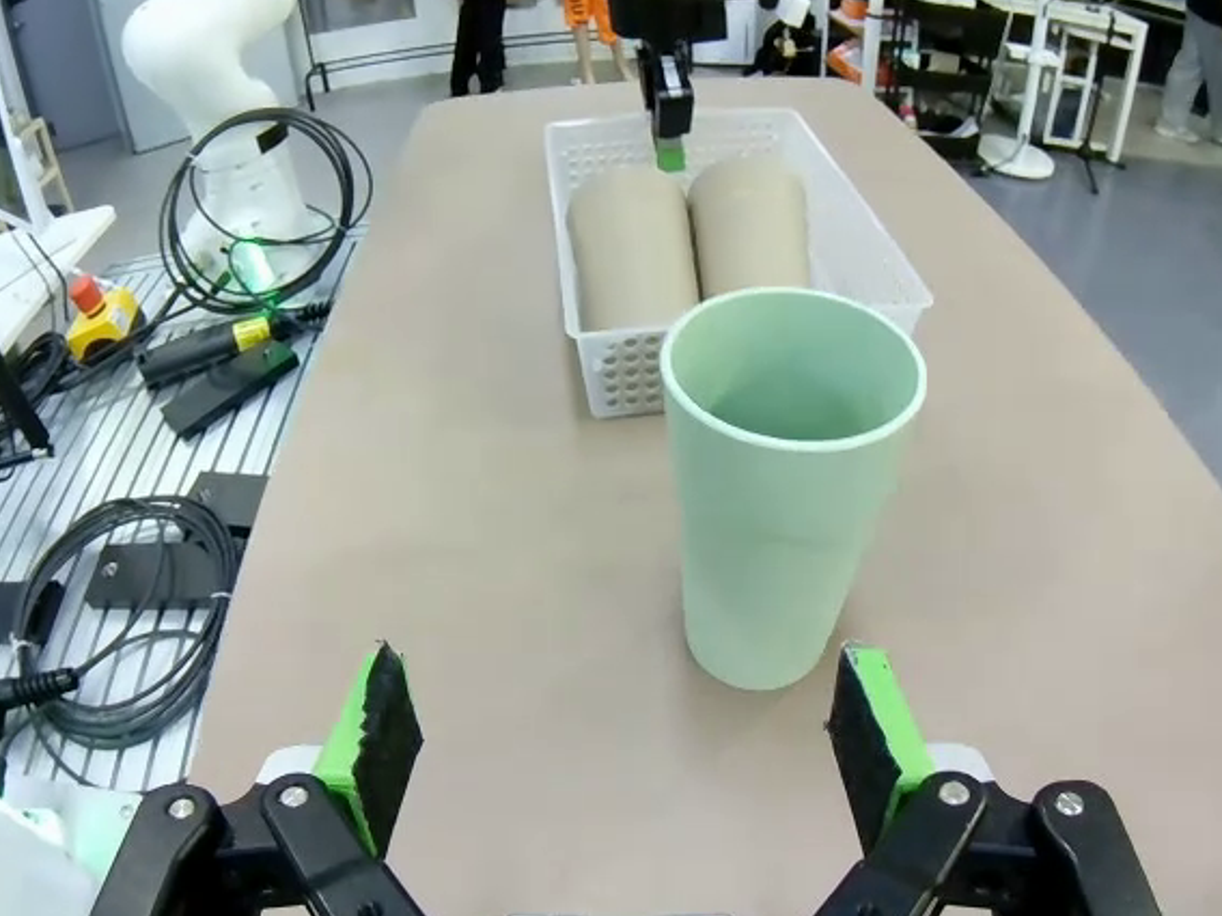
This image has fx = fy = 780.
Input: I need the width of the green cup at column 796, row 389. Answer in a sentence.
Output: A grasp on the green cup at column 796, row 389 requires a jaw opening of about 7.1 centimeters.
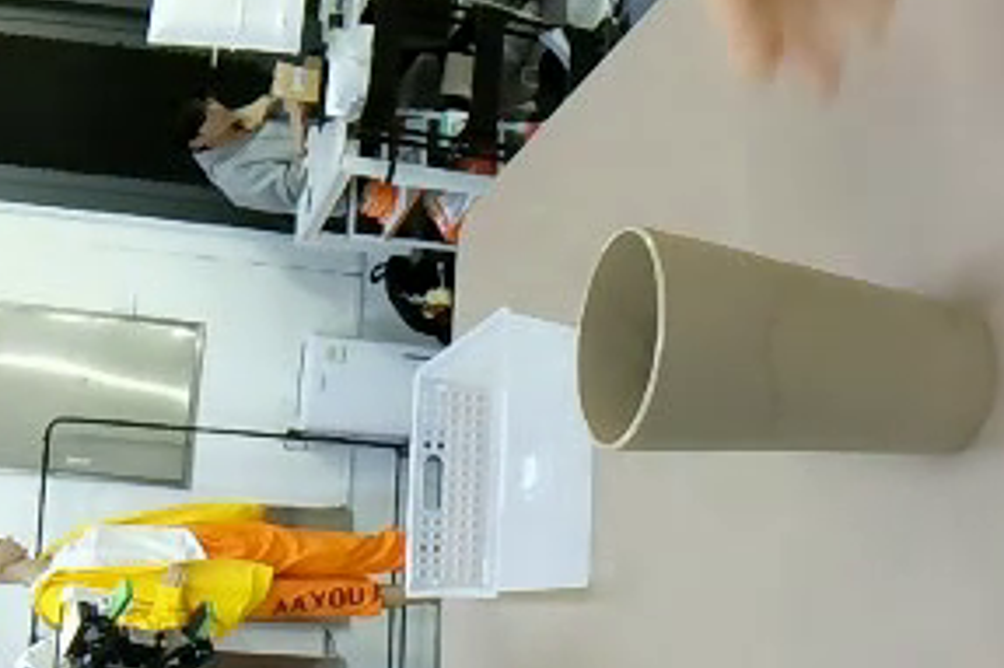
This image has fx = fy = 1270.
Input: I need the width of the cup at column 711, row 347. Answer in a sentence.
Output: A grasp on the cup at column 711, row 347 requires a jaw opening of about 7.1 centimeters.
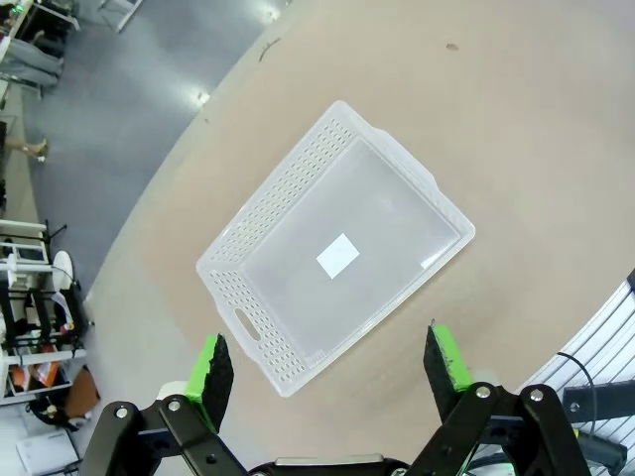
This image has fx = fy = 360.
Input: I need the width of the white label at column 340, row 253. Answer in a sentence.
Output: A grasp on the white label at column 340, row 253 requires a jaw opening of about 3.5 centimeters.
